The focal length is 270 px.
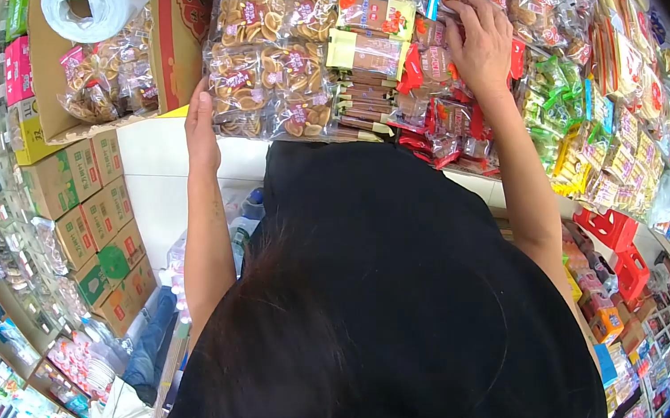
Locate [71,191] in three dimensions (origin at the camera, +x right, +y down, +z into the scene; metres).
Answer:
(-1.413, -0.118, 0.962)

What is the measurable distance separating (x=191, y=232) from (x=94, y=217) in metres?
1.39

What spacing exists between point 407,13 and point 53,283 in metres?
2.13

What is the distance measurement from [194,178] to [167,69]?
16.9 cm

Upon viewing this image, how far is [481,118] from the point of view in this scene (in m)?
0.35

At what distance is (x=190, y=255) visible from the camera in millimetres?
341

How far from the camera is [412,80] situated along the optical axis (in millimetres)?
339

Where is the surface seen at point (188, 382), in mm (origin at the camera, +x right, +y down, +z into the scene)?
(-159, 197, 229)

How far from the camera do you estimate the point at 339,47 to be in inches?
13.00

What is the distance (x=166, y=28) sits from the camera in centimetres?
26.8

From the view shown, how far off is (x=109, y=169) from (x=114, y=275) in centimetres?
72.0

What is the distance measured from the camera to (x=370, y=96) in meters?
0.40

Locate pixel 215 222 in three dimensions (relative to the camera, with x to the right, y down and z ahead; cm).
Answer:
(-17.0, 1.8, 36.5)

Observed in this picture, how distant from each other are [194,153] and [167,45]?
0.564 ft

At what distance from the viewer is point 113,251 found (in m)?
1.35

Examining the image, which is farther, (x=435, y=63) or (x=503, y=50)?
(x=435, y=63)

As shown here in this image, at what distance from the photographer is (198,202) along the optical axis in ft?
1.16

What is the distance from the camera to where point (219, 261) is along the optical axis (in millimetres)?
351

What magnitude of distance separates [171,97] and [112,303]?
1.78 m
